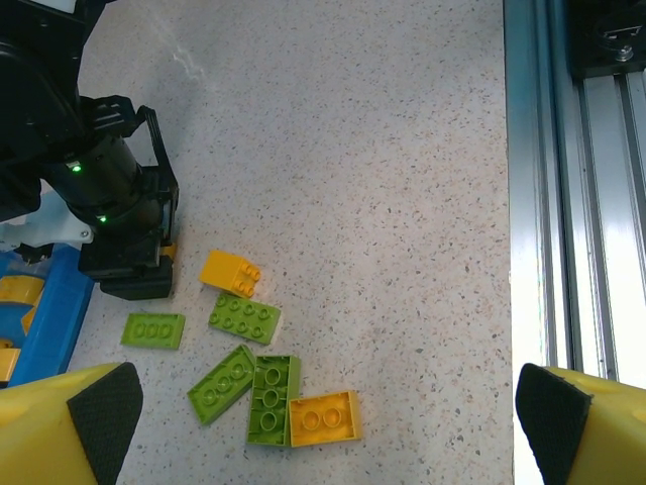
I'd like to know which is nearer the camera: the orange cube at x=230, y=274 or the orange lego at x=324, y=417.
the orange lego
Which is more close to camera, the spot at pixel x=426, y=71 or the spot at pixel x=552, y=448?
the spot at pixel x=552, y=448
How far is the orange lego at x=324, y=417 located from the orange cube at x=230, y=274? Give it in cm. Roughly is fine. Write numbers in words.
fourteen centimetres
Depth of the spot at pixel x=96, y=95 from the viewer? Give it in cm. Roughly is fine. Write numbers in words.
sixty-three centimetres
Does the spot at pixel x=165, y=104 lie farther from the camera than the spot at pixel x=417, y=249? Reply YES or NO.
YES
